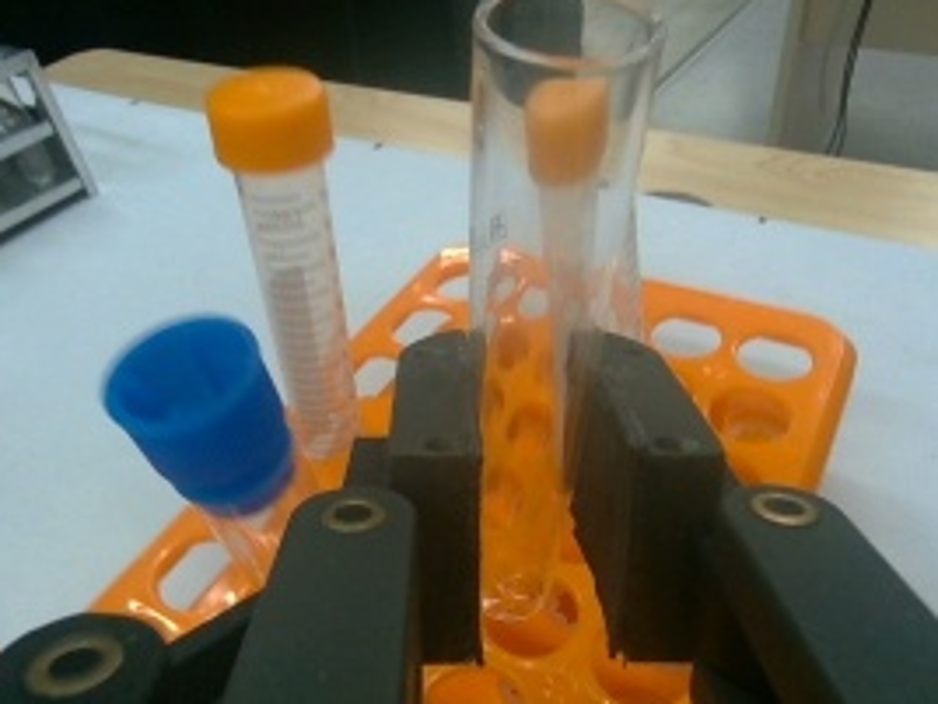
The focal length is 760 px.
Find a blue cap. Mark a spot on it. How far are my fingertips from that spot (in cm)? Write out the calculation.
Where the fingertips would meet: at (528, 450), depth ≈ 11.2 cm
Blue cap: at (194, 401), depth ≈ 8.0 cm
Ahead = object depth − fingertip depth = 8.0 − 11.2 = -3.2 cm
Right of the fingertips ≈ -3.8 cm
Down from the fingertips ≈ -0.7 cm
Straight-line distance = √(ahead² + right² + down²) = √((-3.2)² + (-3.8)² + (-0.7)²) = 5.0 cm
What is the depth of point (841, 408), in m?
0.179
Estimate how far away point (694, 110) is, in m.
1.949
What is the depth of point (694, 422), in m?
0.081
